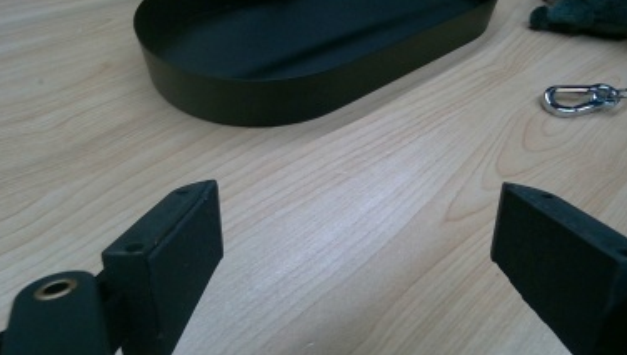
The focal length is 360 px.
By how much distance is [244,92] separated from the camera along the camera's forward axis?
186 millimetres

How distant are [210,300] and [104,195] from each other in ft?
0.25

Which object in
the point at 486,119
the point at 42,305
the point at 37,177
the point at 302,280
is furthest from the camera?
the point at 486,119

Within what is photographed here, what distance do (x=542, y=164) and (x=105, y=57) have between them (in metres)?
0.28

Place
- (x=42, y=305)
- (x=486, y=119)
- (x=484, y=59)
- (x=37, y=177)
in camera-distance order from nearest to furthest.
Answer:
(x=42, y=305) → (x=37, y=177) → (x=486, y=119) → (x=484, y=59)

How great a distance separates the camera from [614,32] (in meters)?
0.29

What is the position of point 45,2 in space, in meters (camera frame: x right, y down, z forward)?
(-0.212, -0.139, 0.292)

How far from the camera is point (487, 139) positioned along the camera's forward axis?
0.20 metres

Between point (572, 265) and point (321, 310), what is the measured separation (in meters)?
0.09

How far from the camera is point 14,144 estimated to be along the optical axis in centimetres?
19.0

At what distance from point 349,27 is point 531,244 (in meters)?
0.24

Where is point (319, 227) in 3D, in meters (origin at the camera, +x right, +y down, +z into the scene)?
(0.003, 0.023, 0.163)

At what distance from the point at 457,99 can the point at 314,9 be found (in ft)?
0.47

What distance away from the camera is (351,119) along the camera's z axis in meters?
0.21

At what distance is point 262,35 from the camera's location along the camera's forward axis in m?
0.27

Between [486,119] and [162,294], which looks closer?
[162,294]

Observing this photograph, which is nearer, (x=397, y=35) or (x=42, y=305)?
(x=42, y=305)

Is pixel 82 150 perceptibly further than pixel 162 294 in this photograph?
Yes

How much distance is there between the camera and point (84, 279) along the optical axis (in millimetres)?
64

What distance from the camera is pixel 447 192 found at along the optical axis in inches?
7.02

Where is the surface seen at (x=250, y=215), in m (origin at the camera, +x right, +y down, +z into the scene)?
(-0.028, 0.018, 0.166)

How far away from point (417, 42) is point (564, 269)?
193 mm

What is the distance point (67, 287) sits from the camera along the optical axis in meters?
0.06
